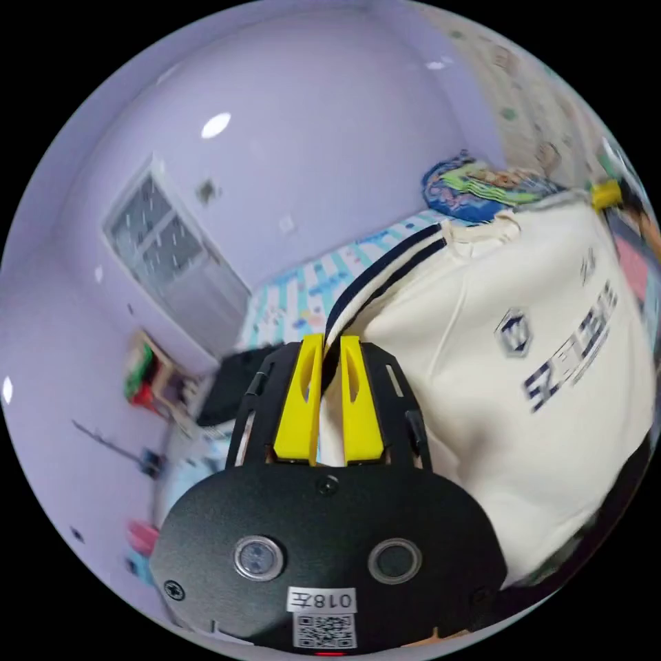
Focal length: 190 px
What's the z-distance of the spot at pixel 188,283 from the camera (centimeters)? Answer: 171
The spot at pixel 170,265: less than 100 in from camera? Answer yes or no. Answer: yes
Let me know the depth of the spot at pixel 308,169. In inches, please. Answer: 48
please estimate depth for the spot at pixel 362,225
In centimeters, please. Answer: 158
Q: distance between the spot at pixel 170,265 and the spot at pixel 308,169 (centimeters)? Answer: 167
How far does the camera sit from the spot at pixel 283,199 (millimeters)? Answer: 1363
